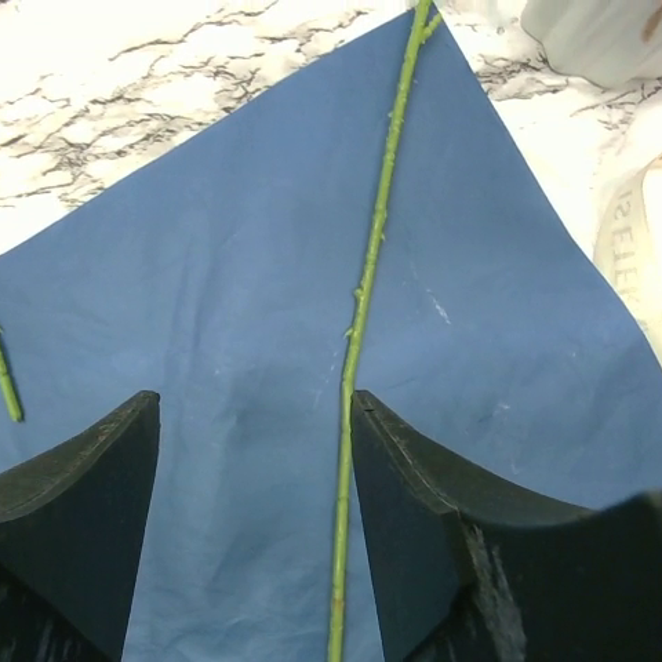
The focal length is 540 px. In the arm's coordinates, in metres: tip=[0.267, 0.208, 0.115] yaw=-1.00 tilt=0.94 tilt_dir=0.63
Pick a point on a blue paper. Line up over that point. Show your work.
Blue paper: at (199, 283)
Where the gripper would land: (281, 392)
Gap right in the picture ≈ -0.037 m
Gap up in the picture ≈ 0.051 m
Picture right, in the arm's axes = (cos(yaw), sin(yaw)) = (cos(-1.00), sin(-1.00)) = (0.540, -0.841)
Picture up, in the arm's axes = (-sin(yaw), cos(yaw)) = (0.841, 0.540)
Move = gap right · picture right + gap up · picture up = -0.037 · (0.540, -0.841) + 0.051 · (0.841, 0.540) = (0.023, 0.059) m
New position = tip + move = (0.267, 0.208) + (0.023, 0.059) = (0.290, 0.267) m
Distance to move = √(0.023² + 0.059²) = 0.063 m
Lined up to begin with (within 0.02 m)? 0.063 ≥ 0.02, so no
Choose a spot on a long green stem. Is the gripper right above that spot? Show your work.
Long green stem: at (424, 28)
Where the gripper would land: (281, 392)
Gap right in the picture ≈ 0.068 m
Gap up in the picture ≈ 0.163 m
Picture right, in the arm's axes = (cos(yaw), sin(yaw)) = (cos(-1.00), sin(-1.00)) = (0.540, -0.841)
Picture up, in the arm's axes = (-sin(yaw), cos(yaw)) = (0.841, 0.540)
Move = gap right · picture right + gap up · picture up = 0.068 · (0.540, -0.841) + 0.163 · (0.841, 0.540) = (0.174, 0.031) m
New position = tip + move = (0.267, 0.208) + (0.174, 0.031) = (0.441, 0.239) m
Distance to move = √(0.174² + 0.031²) = 0.177 m
Lined up (within 0.02 m)? 0.177 ≥ 0.02, so no
